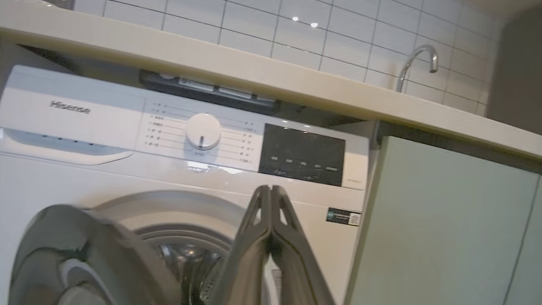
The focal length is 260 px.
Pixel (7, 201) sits 14 inches from the camera.
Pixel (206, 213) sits 16 inches from the camera.
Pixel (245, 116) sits 17 inches from the camera.
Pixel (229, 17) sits 31 inches from the camera.
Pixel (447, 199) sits 18 inches from the camera.
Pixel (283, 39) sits 32 inches from the camera.
